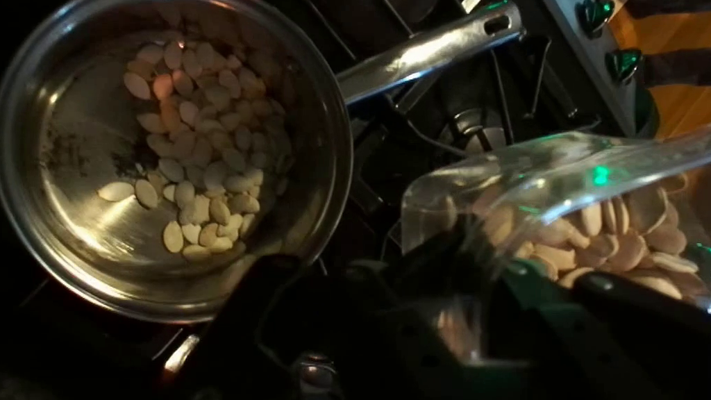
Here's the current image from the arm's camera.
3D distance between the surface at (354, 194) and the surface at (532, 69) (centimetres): 22.5
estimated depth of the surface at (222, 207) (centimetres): 36.8
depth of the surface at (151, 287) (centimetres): 33.6
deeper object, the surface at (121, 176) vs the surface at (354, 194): surface at (354, 194)
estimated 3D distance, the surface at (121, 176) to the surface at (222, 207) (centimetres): 6.9
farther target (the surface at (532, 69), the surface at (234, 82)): surface at (532, 69)
